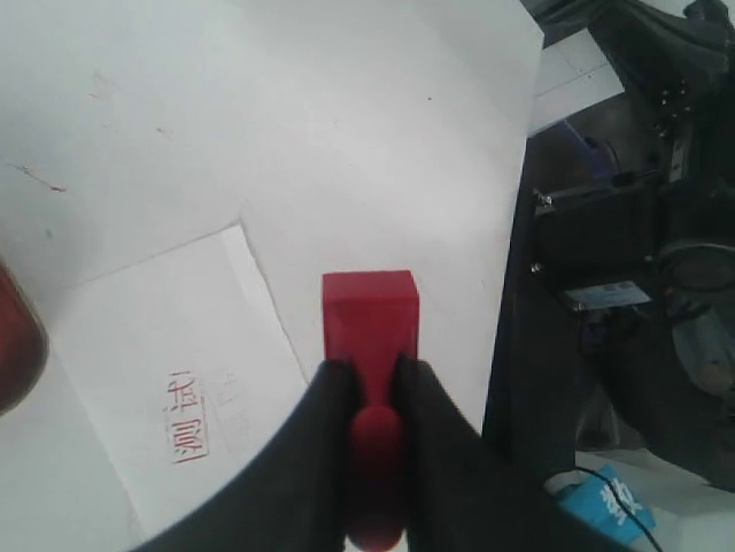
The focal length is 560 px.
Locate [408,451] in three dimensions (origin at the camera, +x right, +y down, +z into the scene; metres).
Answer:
(0.007, 0.034, 0.097)

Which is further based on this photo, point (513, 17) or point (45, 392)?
point (513, 17)

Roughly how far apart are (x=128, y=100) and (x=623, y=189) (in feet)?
1.201

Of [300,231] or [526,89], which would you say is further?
[526,89]

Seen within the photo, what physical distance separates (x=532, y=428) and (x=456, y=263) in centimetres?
18.0

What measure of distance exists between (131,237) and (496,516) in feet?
0.789

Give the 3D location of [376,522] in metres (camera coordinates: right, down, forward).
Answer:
(0.002, 0.048, 0.101)

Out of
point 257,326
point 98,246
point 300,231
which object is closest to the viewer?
point 98,246

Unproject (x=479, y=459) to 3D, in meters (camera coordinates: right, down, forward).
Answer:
(0.016, 0.029, 0.079)

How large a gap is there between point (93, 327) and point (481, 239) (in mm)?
308

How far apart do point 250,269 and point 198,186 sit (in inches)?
2.03

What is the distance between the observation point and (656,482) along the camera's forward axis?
2.088ft

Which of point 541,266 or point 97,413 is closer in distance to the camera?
point 97,413

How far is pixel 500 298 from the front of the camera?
1.527 feet

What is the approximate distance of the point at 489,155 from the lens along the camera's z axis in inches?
19.75

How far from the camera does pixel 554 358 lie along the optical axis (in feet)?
1.687

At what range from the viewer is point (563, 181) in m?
0.566

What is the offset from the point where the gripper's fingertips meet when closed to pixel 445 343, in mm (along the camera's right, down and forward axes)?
(55, 35, 286)

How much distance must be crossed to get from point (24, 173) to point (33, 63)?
53mm

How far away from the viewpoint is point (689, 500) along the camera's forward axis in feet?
1.977

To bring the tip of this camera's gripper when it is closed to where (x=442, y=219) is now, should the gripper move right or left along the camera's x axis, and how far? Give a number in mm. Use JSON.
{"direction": "right", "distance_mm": 57}

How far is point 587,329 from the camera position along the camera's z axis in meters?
0.550

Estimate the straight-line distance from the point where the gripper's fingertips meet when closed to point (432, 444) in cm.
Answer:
3.7

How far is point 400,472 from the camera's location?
10.1cm

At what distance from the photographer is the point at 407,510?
0.101 meters

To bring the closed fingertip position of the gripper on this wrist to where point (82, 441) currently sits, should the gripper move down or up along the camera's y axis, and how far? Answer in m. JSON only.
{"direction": "down", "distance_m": 0.046}

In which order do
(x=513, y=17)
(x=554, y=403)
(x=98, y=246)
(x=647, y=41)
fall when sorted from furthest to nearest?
(x=513, y=17) > (x=554, y=403) > (x=647, y=41) > (x=98, y=246)
